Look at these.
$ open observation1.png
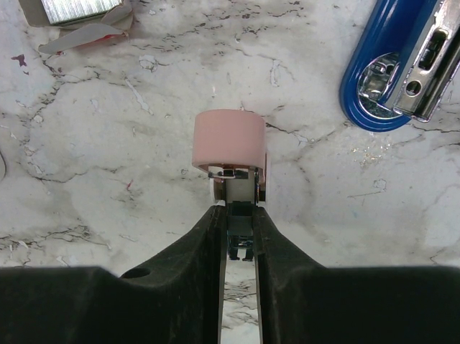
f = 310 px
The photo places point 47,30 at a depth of 0.15 m.
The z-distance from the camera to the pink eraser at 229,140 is 0.09 m.
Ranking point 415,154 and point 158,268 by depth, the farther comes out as point 415,154.
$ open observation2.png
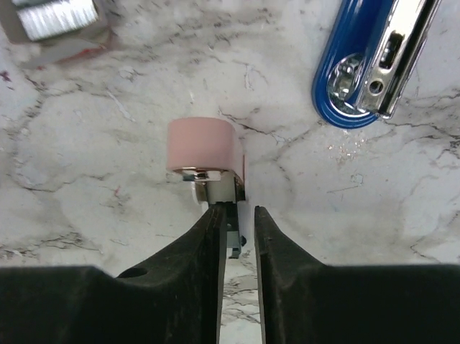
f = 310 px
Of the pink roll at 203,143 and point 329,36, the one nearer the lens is the pink roll at 203,143.
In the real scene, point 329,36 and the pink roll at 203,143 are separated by 0.09 m, point to point.
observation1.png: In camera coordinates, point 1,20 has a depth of 0.15 m.
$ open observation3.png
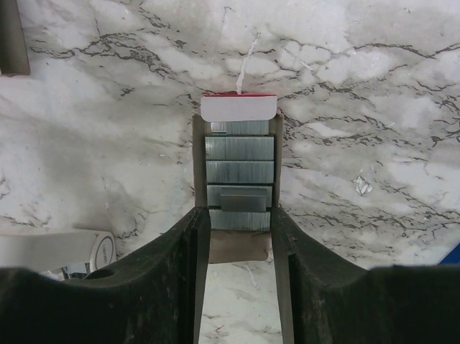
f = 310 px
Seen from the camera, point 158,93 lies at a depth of 0.16 m.
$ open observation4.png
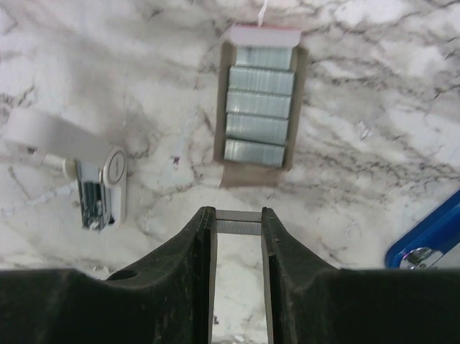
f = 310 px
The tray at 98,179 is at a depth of 0.19 m.
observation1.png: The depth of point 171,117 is 0.16 m.
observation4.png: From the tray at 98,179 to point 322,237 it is 0.15 m.
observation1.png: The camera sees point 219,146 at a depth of 0.09 m.
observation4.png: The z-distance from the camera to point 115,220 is 0.22 m.
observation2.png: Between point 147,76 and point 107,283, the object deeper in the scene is point 147,76.
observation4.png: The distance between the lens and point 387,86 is 0.16 m.
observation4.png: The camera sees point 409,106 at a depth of 0.16 m.
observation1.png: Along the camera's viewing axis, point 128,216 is 0.18 m out.
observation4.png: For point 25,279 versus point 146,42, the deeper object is point 146,42.
